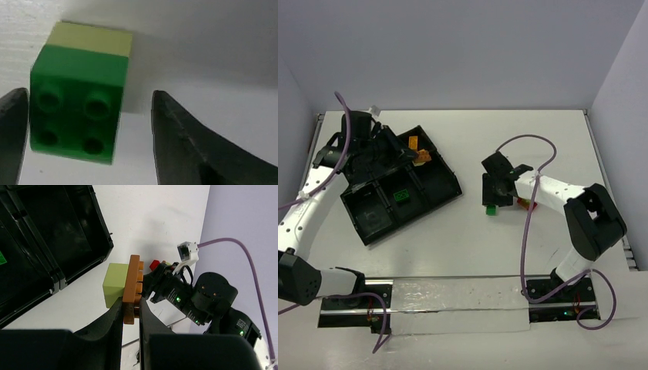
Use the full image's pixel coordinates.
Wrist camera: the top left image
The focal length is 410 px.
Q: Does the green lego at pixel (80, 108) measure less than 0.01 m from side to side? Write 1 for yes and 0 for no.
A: 0
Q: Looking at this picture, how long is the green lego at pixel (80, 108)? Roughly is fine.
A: Roughly 0.05 m.
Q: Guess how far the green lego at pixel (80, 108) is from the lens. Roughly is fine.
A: Roughly 0.14 m.
